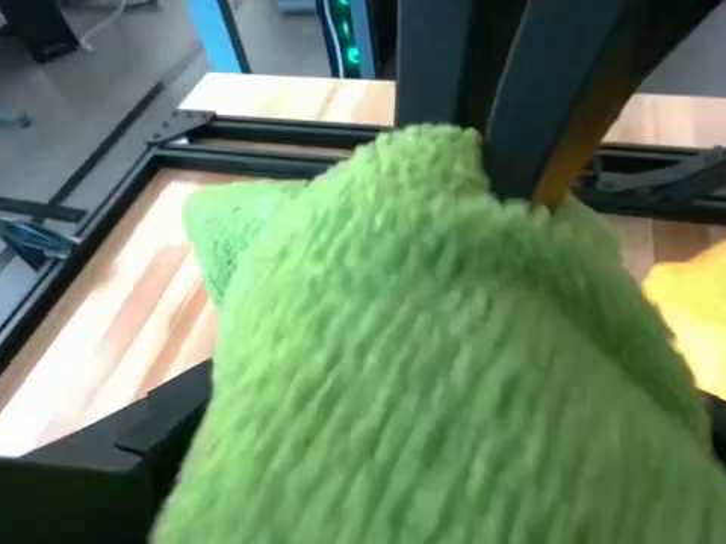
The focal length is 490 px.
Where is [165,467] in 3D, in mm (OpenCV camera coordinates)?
(-25, 25, 63)

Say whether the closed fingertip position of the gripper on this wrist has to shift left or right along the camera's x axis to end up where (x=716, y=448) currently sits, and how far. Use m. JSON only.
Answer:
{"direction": "right", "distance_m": 0.033}

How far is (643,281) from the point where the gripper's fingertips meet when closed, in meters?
0.316

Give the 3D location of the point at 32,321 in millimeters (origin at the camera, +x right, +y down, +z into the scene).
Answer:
(-287, 43, 432)

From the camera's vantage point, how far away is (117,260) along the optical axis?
0.472 m

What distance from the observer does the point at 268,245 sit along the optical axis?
0.218 feet

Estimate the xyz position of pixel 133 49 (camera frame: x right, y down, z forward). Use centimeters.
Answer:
(-128.3, -125.1, 277.8)

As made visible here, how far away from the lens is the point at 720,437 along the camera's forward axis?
62 millimetres

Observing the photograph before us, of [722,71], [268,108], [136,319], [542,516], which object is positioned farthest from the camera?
[722,71]

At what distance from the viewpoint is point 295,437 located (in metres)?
0.050

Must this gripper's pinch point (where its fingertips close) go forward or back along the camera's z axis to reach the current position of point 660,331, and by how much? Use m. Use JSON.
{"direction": "back", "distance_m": 0.046}

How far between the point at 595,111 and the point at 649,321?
0.028m

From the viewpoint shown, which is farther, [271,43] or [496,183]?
[271,43]

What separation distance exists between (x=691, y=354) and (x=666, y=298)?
0.047 meters

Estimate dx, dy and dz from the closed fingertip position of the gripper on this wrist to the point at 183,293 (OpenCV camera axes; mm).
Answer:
(-171, -1, 326)

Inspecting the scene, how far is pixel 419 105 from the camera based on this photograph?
0.061 meters

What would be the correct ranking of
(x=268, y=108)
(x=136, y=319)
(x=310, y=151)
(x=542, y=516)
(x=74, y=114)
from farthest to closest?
(x=74, y=114) > (x=268, y=108) > (x=310, y=151) > (x=136, y=319) > (x=542, y=516)

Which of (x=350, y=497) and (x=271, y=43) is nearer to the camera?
(x=350, y=497)

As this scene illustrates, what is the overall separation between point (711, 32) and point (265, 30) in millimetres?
2064

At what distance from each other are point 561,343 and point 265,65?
2578mm

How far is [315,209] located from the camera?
2.47 inches

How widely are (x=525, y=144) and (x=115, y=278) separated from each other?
1.551ft

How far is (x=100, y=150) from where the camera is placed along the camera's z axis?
7.177 feet

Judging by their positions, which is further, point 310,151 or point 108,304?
point 310,151

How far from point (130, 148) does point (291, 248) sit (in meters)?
2.388

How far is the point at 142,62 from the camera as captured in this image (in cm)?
266.2

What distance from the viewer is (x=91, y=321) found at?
0.430m
